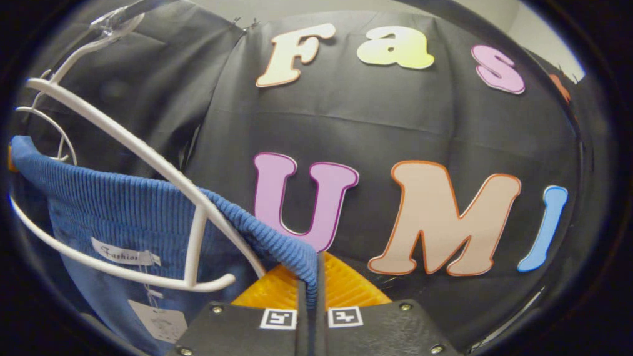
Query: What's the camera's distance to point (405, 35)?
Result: 44.0cm
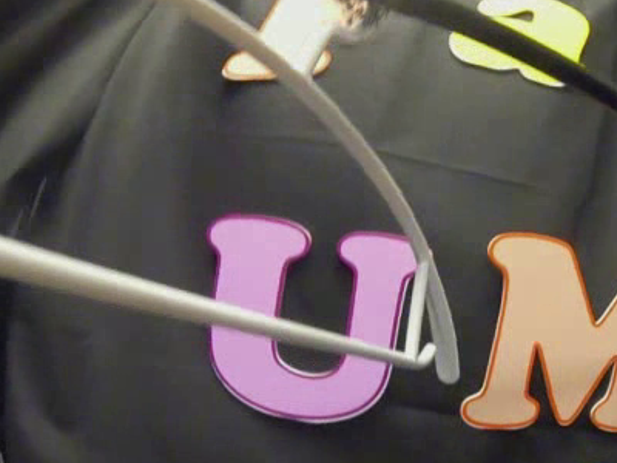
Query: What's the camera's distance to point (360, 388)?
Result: 61.0cm
